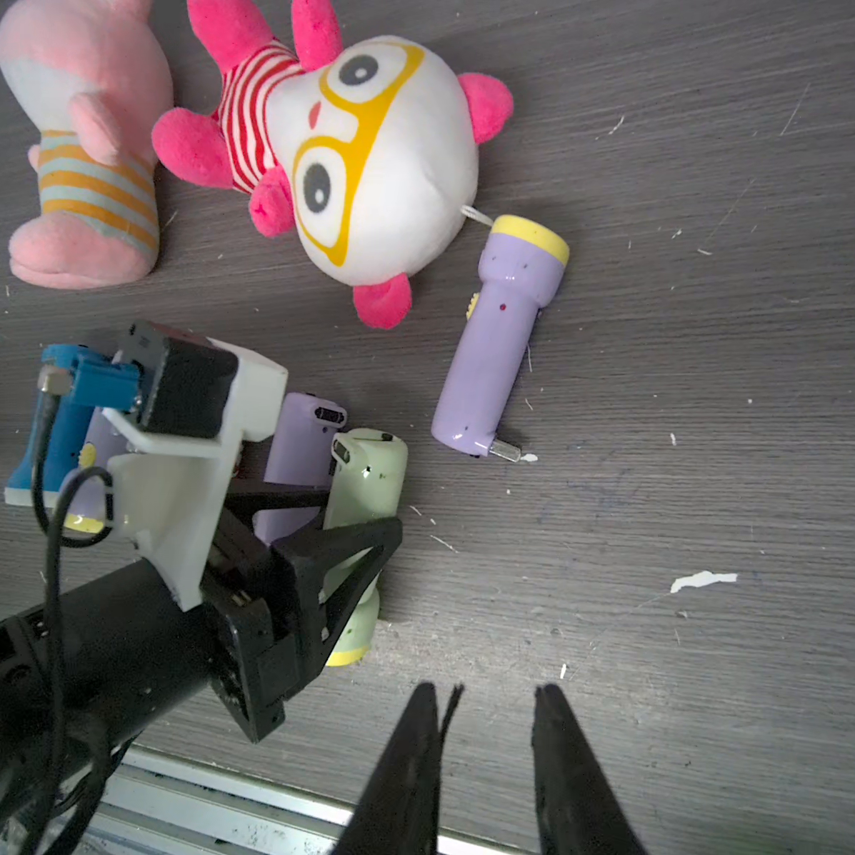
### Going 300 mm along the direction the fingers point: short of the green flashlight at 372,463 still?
Nope

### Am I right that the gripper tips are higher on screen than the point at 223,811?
Yep

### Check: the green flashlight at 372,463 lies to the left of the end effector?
Yep

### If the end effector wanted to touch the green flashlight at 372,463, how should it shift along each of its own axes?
68 mm left, 39 mm down, 156 mm forward

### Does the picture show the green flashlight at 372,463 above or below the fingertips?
Above

